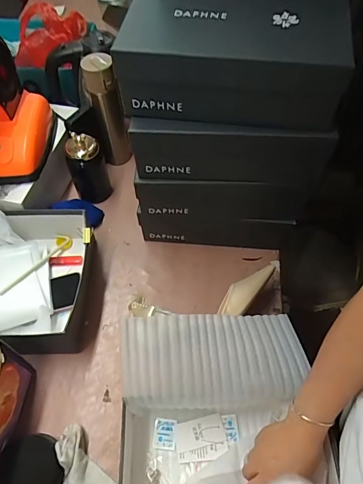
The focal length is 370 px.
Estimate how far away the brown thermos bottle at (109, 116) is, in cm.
81.2
